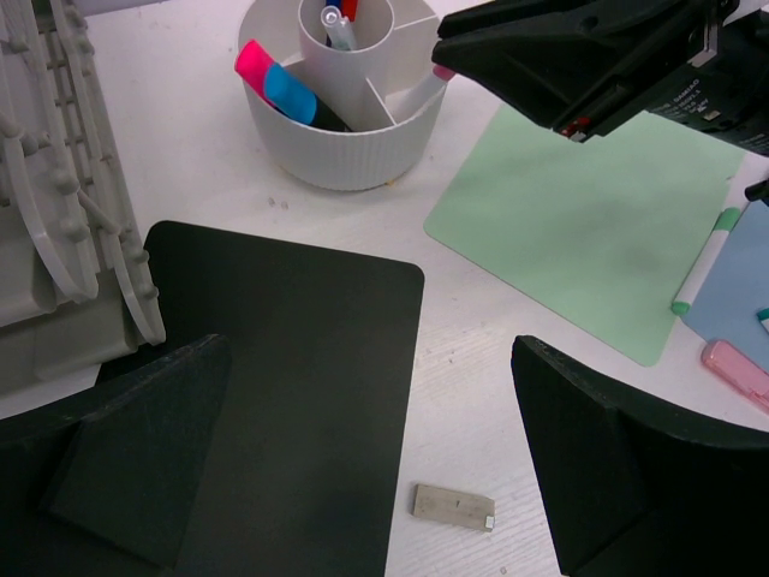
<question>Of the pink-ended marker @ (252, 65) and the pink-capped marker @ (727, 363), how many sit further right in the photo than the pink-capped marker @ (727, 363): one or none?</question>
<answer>none</answer>
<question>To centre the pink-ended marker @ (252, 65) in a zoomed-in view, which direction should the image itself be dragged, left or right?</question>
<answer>right</answer>
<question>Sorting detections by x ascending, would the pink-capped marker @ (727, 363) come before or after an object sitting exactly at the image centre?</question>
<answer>after</answer>
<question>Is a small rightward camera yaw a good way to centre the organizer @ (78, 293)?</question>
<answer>no</answer>
